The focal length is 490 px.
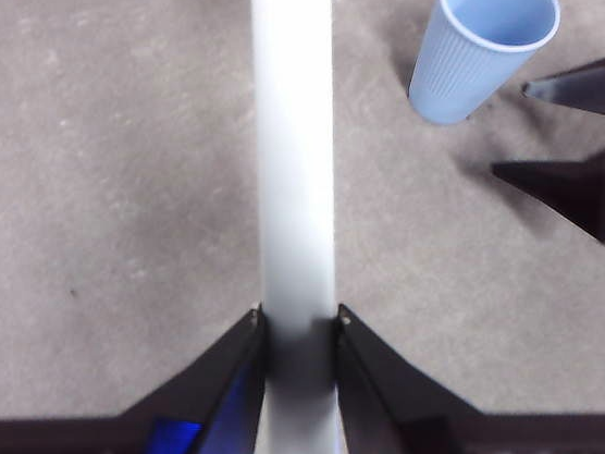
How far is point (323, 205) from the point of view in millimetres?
115

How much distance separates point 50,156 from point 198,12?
17.9cm

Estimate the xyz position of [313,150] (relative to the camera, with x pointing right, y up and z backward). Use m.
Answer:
(0.003, 0.017, -0.112)

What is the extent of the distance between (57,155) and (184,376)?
32.9 cm

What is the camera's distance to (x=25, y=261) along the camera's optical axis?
33.6cm

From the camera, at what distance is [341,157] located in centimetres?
39.3

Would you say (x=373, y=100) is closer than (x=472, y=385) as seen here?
No

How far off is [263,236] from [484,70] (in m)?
0.276

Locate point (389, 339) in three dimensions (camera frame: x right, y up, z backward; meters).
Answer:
(0.060, -0.078, -0.344)

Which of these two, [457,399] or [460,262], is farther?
[460,262]

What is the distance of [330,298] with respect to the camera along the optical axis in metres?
0.119

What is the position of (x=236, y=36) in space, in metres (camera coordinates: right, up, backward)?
(-0.057, 0.165, -0.428)

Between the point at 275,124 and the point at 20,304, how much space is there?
0.288 m

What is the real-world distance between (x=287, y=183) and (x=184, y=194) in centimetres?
26.7

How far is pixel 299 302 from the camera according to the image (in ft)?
0.382

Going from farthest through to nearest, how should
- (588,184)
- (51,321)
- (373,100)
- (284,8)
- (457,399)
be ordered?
(373,100)
(51,321)
(588,184)
(284,8)
(457,399)

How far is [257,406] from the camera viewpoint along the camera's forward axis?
12.0 centimetres

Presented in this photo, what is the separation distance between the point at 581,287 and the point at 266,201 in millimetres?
341

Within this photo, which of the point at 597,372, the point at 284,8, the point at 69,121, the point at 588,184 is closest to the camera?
the point at 284,8

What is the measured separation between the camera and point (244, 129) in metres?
0.393

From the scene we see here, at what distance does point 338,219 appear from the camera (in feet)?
1.222

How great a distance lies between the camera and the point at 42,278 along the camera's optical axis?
333 millimetres
